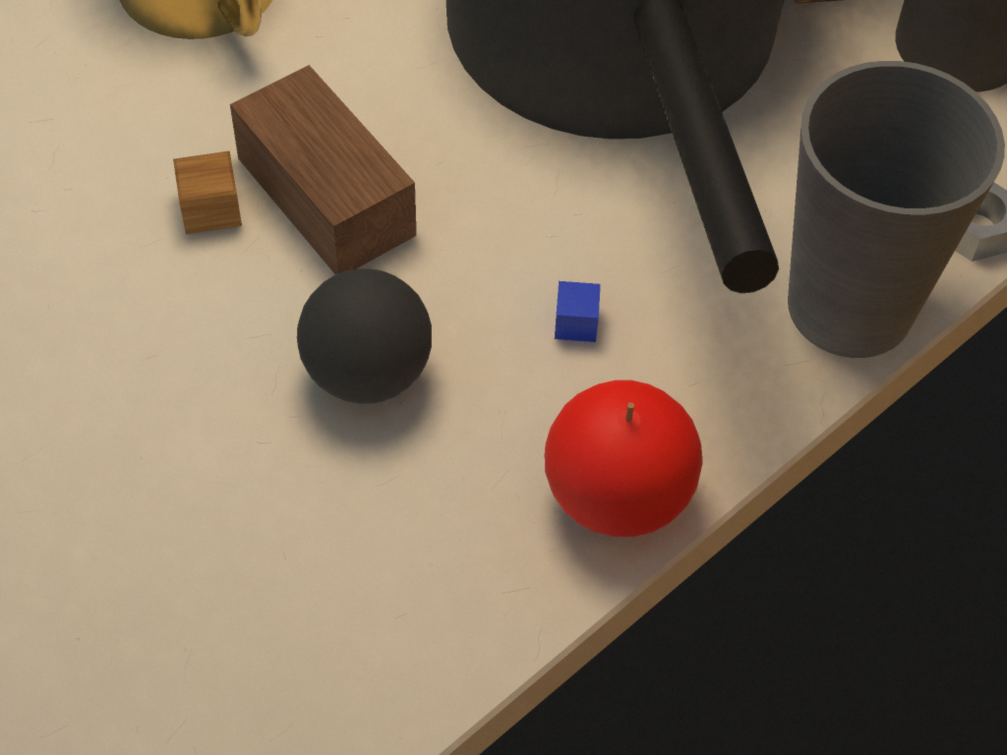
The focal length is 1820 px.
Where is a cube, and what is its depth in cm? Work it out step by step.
Pixel: (577, 311)
Edges: (575, 340), (579, 282)
Apparent size = sqrt((579 - 575)**2 + (340 - 282)**2) = 58 px
Real size ~ 2.5 cm
Depth = focal length * real size / apparent size = 1820 * 2.5 / 58 = 78.4 cm
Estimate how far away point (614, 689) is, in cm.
156.7
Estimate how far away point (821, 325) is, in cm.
78.5
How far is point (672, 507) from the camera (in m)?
0.71
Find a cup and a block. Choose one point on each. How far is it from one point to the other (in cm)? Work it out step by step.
Cup: pixel (891, 161), depth ~ 77.7 cm
Block: pixel (325, 170), depth ~ 80.2 cm
Difference in the image plane ~ 24.4 cm
Depth difference = 80.2 - 77.7 = 2.5 cm
Distance = sqrt(difference in the image plane**2 + depth difference**2) = sqrt(24.4**2 + 2.5**2) = 24.5 cm
